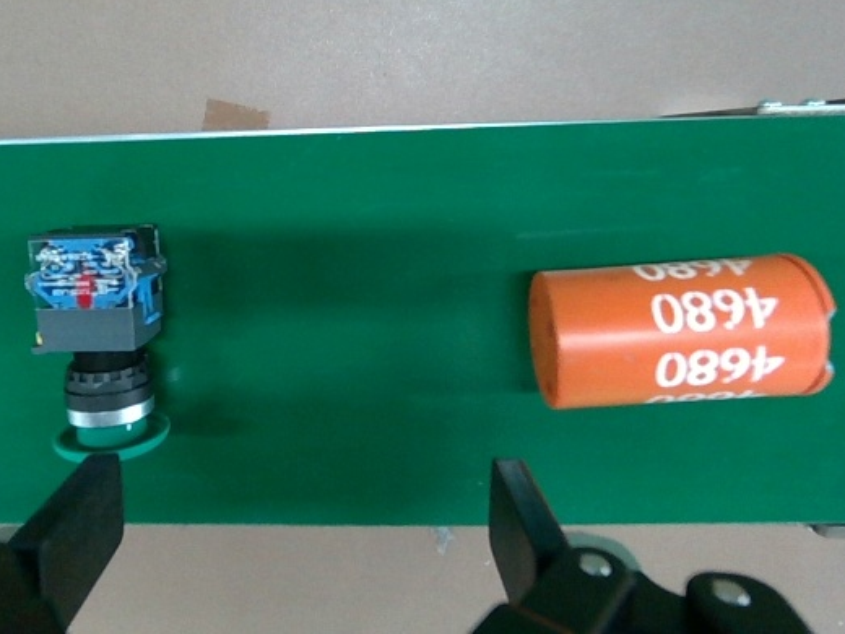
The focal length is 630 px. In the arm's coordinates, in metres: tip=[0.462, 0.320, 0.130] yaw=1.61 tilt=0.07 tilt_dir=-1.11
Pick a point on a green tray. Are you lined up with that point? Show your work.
Green tray: pixel (343, 373)
Where the gripper would land: (332, 385)
Offset right in the image ≈ 0.004 m
Offset up in the image ≈ 0.005 m
Image right, in the arm's axes = (cos(yaw), sin(yaw)) = (cos(1.61), sin(1.61)) = (-0.039, 0.999)
Image up, in the arm's axes = (-sin(yaw), cos(yaw)) = (-0.999, -0.039)
Move = offset right × image right + offset up × image up = 0.004 × (-0.039, 0.999) + 0.005 × (-0.999, -0.039) = (-0.005, 0.004) m
Goal = tip + move = (0.462, 0.320) + (-0.005, 0.004) = (0.457, 0.324) m
Length of the move = √((-0.005)² + 0.004²) = 0.006 m
Lined up (within 0.02 m)? 0.006 < 0.02, so yes
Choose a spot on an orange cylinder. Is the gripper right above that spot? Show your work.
Orange cylinder: pixel (736, 325)
Where the gripper would land: (332, 385)
Offset right in the image ≈ 0.124 m
Offset up in the image ≈ 0.030 m
Image right, in the arm's axes = (cos(yaw), sin(yaw)) = (cos(1.61), sin(1.61)) = (-0.039, 0.999)
Image up, in the arm's axes = (-sin(yaw), cos(yaw)) = (-0.999, -0.039)
Move = offset right × image right + offset up × image up = 0.124 × (-0.039, 0.999) + 0.030 × (-0.999, -0.039) = (-0.035, 0.123) m
Goal = tip + move = (0.462, 0.320) + (-0.035, 0.123) = (0.427, 0.443) m
Length of the move = √((-0.035)² + 0.123²) = 0.128 m
Lined up (within 0.02 m)? 0.128 ≥ 0.02, so no
